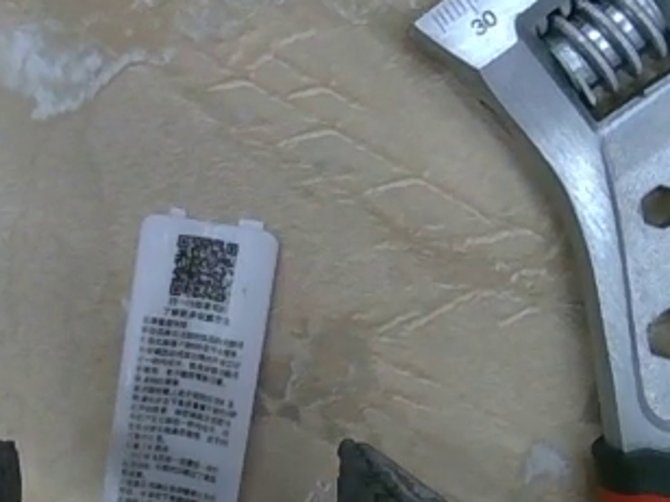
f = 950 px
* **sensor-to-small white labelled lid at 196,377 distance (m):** 0.166
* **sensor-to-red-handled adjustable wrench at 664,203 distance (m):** 0.157
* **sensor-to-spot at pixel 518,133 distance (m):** 0.151
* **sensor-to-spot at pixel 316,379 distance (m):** 0.169
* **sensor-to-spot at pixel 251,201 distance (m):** 0.163
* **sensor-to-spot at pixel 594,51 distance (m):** 0.144
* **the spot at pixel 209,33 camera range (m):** 0.157
